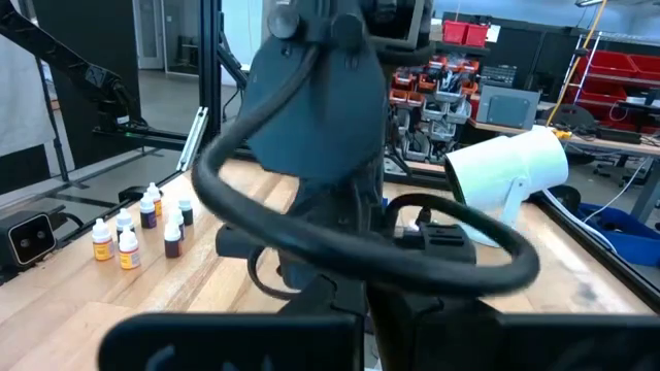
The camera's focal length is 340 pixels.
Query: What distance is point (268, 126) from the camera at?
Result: around 0.5 feet
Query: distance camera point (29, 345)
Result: around 0.9 feet
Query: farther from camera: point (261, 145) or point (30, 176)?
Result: point (30, 176)
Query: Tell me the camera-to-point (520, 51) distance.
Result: around 12.4 feet
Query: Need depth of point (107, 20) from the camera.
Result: around 7.8 feet
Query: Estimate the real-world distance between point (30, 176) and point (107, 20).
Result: around 4.0 feet
